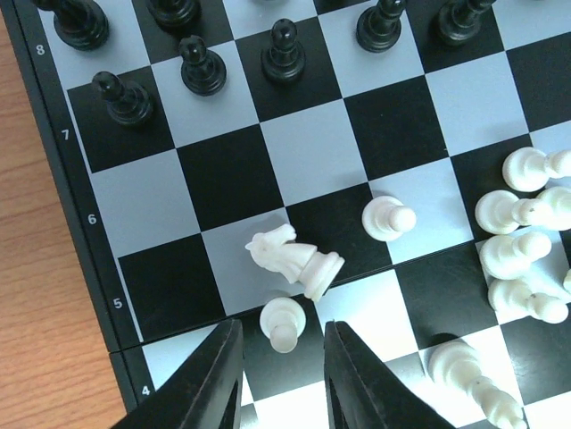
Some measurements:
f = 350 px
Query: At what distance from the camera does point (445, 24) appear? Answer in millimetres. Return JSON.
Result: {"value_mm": 121}
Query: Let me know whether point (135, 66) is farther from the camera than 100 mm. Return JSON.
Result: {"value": true}
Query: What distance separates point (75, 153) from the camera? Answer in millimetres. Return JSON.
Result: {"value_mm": 125}
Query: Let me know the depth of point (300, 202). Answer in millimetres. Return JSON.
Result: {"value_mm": 126}
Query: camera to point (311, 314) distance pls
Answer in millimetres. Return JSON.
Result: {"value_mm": 126}
